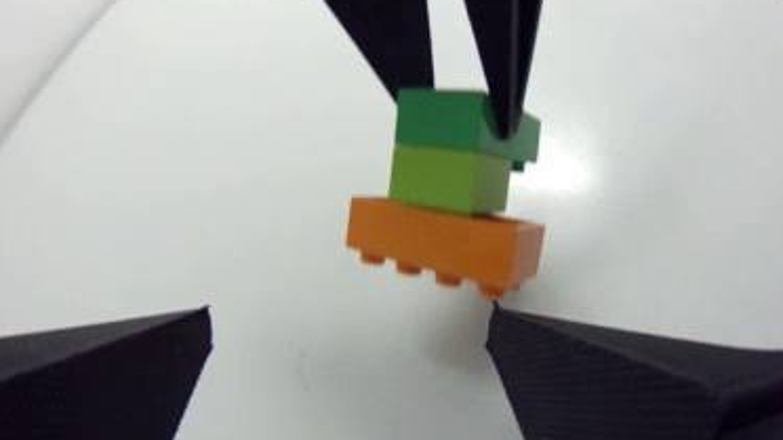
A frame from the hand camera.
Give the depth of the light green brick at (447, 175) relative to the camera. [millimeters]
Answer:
147 mm.
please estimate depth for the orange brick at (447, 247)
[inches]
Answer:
5.8 in.
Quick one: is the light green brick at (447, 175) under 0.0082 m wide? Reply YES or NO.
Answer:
NO.
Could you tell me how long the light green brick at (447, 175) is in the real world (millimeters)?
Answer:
40 mm.
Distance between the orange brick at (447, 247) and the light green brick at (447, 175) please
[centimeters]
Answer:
2.2 cm.
